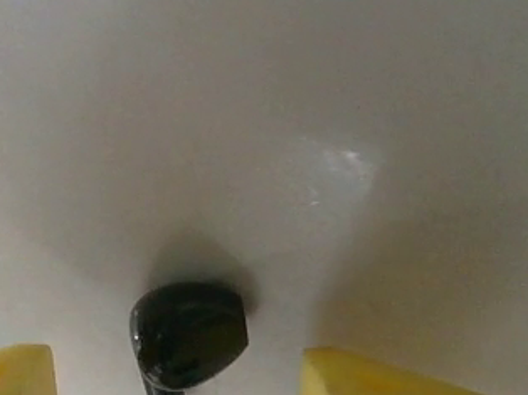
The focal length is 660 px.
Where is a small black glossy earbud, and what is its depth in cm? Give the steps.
Pixel: (189, 325)
Edge pixels: (137, 361), (248, 339)
Apparent size = √((248 - 137)² + (361 - 339)²) = 113 px
True size ≈ 1.5 cm
Distance = focal length · true size / apparent size = 660 · 1.5 / 113 = 8.8 cm
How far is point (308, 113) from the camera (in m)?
0.074
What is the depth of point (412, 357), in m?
0.089
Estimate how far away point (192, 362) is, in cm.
8.7
